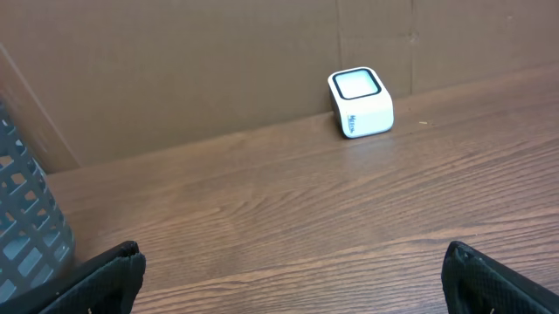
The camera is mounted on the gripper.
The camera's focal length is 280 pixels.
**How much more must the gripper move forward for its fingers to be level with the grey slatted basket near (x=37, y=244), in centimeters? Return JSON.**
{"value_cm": 14.2}

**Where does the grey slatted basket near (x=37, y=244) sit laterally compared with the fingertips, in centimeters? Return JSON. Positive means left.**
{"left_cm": 24.3}

